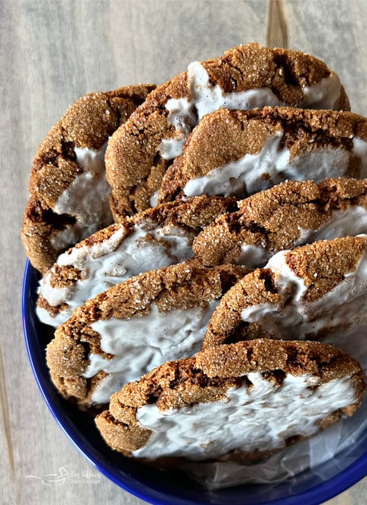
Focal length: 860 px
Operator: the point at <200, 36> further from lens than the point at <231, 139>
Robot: yes
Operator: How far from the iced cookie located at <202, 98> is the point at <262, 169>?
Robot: 1.2 in
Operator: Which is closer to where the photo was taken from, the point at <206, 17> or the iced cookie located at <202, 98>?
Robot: the iced cookie located at <202, 98>
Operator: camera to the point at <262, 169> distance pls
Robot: 11.2 in
